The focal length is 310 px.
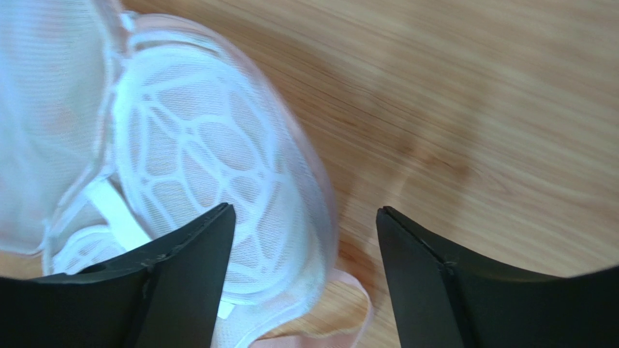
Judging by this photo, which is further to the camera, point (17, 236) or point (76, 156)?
point (17, 236)

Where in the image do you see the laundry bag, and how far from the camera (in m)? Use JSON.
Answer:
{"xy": [211, 174], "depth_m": 0.198}

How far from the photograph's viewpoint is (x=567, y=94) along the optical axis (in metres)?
0.13

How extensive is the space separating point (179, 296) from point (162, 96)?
136mm

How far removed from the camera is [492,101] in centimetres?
14.2

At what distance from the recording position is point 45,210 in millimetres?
265

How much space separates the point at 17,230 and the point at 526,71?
1.364 feet

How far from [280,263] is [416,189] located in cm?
8.8

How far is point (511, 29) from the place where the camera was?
131 mm

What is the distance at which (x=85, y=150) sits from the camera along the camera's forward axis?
0.740 feet

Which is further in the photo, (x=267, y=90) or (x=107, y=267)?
(x=267, y=90)

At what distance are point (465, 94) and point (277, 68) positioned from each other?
3.76 inches

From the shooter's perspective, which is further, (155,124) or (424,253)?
(155,124)

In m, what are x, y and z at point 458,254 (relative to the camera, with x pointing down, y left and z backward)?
(0.022, -0.042, -0.084)

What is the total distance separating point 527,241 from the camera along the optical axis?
0.507 ft

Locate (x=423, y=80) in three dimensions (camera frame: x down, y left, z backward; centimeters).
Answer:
(-4.4, -5.6, -14.8)

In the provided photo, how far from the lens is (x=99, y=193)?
0.23m

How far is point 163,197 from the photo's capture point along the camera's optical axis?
21.4 centimetres
